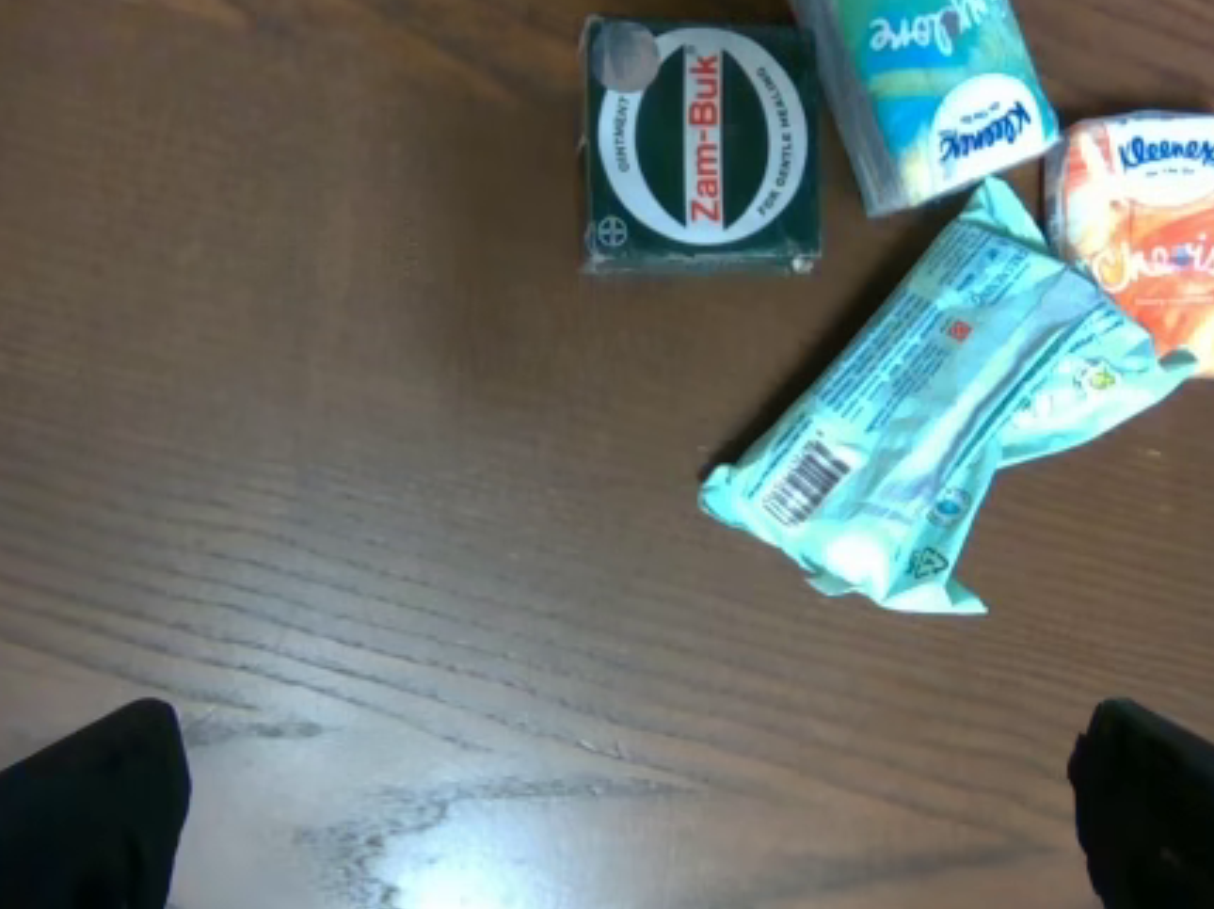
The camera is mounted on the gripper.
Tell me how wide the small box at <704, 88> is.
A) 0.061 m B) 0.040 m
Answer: A)
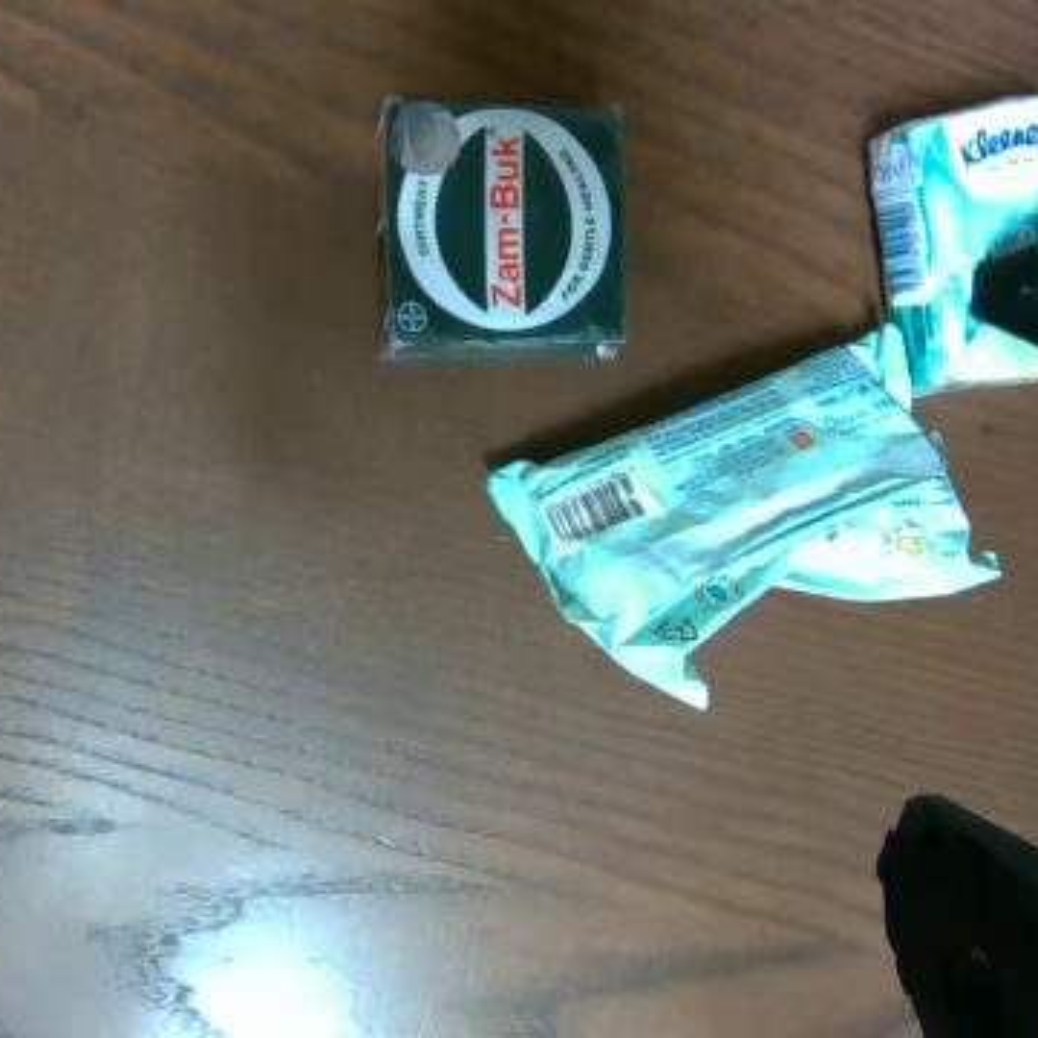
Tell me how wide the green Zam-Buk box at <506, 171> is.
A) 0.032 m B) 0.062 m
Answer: B)
